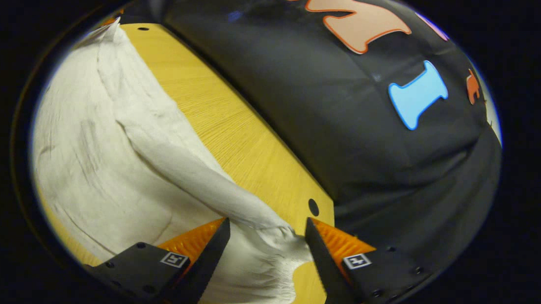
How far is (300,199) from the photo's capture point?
1.319ft

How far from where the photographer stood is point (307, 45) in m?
0.333

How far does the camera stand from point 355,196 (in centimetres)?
58.5

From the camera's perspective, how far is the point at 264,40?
1.163 feet

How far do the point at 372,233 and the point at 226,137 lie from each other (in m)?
0.758

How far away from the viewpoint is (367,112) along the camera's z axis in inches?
15.17

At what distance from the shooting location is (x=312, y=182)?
21.70 inches

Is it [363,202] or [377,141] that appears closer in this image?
[377,141]

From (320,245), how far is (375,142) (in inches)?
18.20

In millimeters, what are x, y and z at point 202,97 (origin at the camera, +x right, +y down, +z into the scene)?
(-152, -139, 310)

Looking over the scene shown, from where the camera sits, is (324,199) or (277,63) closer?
(277,63)

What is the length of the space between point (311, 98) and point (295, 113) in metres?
0.073

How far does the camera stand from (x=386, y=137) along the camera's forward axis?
1.312ft

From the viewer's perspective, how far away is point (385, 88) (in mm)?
328

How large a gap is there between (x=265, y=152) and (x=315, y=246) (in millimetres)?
311

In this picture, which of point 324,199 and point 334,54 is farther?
point 324,199

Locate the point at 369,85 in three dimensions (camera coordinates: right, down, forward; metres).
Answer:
(0.279, -0.218, 0.343)
